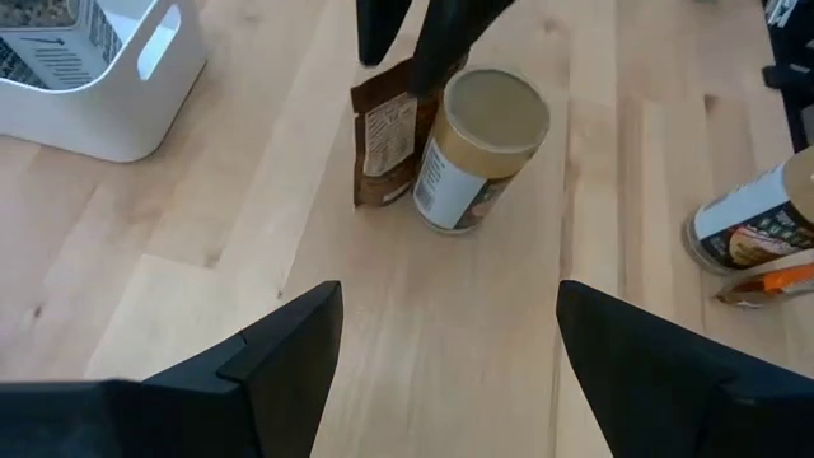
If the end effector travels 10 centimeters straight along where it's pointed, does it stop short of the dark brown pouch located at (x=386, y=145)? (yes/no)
yes
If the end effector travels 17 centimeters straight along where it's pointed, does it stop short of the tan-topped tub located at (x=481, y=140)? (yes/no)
no
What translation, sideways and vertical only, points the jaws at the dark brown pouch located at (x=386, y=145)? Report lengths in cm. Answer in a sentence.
In the plane at right angles to the fingers, the tool must move to align with the dark brown pouch located at (x=386, y=145) by 2.5 centimeters to the left and 2.1 centimeters up.
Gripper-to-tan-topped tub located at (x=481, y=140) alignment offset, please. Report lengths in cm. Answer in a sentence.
Before approaching the tan-topped tub located at (x=481, y=140), the arm must first move 2.5 centimeters to the right and 2.8 centimeters up.
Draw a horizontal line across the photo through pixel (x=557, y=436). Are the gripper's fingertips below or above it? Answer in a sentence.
In the photo, the gripper's fingertips are above pixel (x=557, y=436).
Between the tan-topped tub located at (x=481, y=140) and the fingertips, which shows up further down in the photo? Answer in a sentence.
In the photo, the fingertips appear further down.
